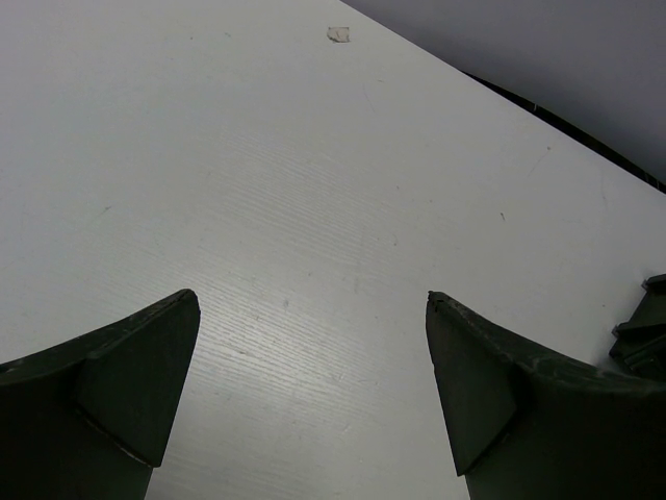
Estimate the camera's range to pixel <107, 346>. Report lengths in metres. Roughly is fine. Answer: I'd estimate 0.09 metres.
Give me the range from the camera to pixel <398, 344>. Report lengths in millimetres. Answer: Looks like 349 millimetres.
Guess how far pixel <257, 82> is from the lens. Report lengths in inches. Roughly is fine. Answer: It's about 15 inches away.
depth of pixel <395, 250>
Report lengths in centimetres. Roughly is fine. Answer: Depth: 38 centimetres.
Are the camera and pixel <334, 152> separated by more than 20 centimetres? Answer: Yep.
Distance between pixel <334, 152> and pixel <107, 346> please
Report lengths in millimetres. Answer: Best guess: 330 millimetres.
